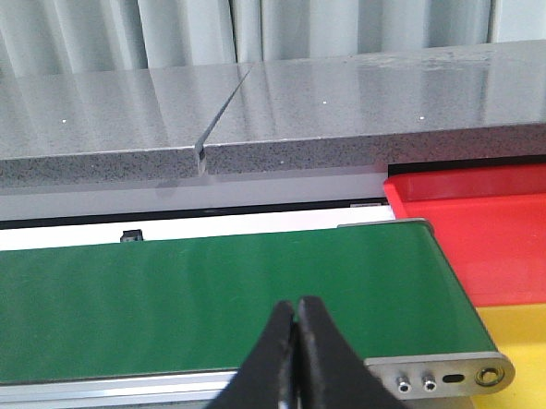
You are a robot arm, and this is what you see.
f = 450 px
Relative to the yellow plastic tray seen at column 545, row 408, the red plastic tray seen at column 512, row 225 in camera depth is farther.
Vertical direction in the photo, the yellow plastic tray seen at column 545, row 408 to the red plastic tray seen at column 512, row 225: up.
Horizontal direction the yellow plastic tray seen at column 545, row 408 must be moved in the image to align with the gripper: left.
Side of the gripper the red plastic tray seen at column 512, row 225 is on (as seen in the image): right
